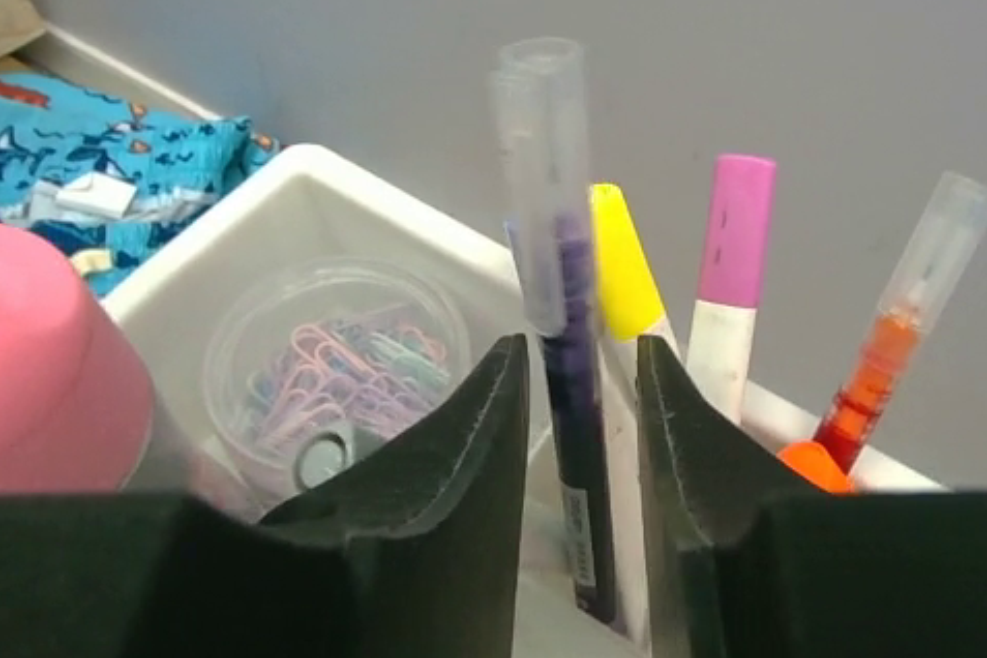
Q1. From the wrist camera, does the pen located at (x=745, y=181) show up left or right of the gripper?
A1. That's right.

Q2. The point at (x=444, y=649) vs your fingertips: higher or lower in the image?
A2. In the image, the point at (x=444, y=649) appears lower than the fingertips.

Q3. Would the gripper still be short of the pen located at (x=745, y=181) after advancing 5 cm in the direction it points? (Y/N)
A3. N

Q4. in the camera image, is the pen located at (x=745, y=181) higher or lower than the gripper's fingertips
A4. In the camera image, the pen located at (x=745, y=181) appears higher than the gripper's fingertips.

